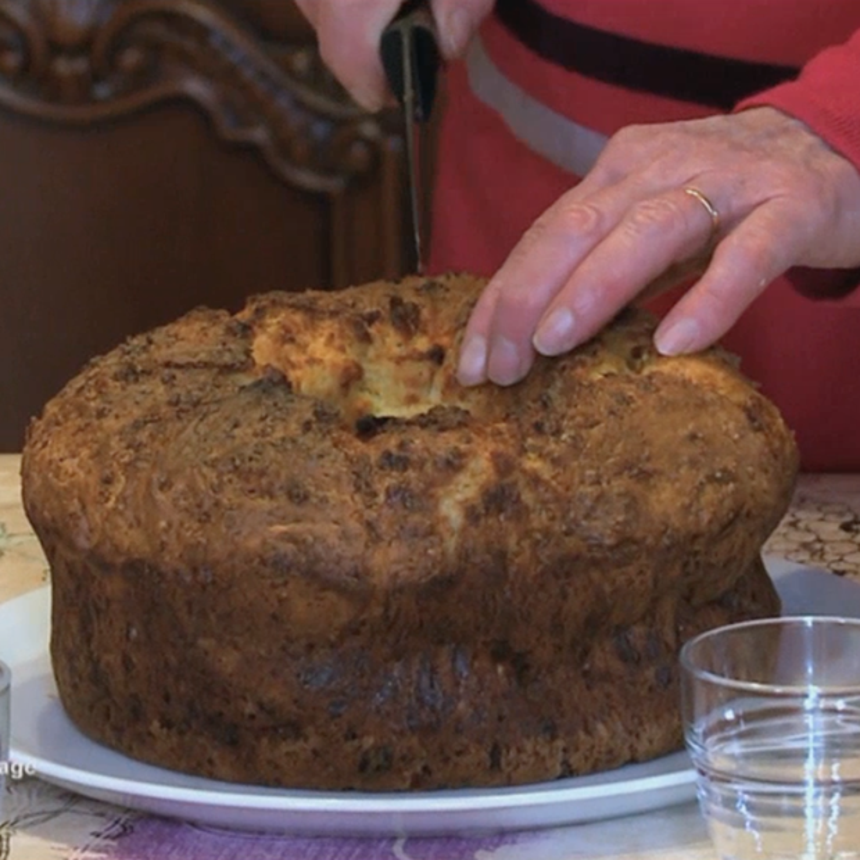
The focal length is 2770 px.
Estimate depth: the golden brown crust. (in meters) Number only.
0.968
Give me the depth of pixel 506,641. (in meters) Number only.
0.994
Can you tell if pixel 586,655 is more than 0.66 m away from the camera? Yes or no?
Yes
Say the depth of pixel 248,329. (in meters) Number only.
1.129
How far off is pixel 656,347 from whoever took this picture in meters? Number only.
1.075
